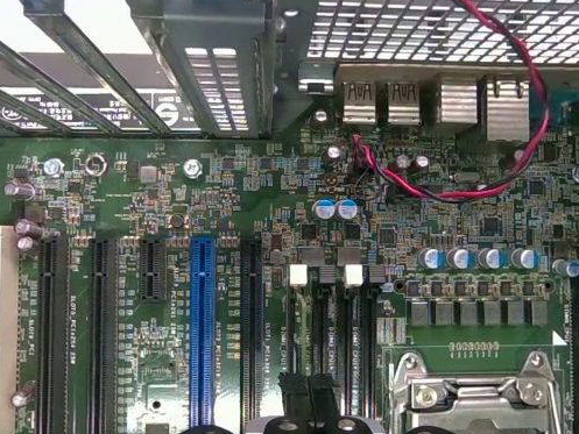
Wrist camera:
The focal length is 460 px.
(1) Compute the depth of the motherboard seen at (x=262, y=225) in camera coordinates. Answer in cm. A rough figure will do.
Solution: 20 cm
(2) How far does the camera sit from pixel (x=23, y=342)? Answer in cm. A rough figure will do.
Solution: 19 cm
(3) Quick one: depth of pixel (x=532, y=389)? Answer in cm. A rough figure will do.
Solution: 19 cm
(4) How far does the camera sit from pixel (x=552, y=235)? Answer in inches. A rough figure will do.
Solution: 8 in
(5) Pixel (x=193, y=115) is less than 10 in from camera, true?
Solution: yep
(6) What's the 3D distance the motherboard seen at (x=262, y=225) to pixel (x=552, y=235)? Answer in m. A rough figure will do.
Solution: 0.13 m
